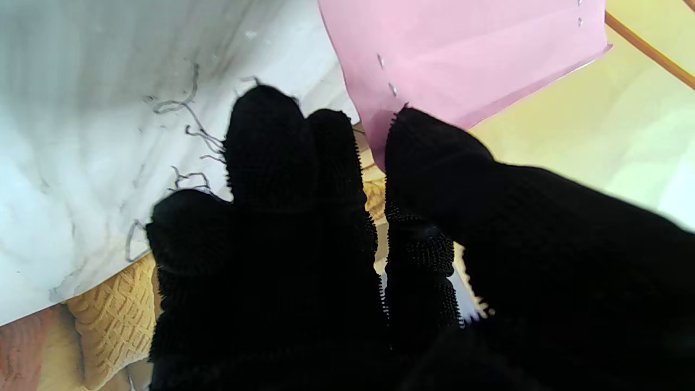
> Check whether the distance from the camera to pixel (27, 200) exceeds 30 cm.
no
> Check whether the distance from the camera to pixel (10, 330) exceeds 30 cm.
yes
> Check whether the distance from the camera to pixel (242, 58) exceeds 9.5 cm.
yes
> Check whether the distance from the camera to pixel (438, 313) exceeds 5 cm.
yes
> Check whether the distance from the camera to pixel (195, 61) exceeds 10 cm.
yes
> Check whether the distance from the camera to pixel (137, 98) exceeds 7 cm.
yes
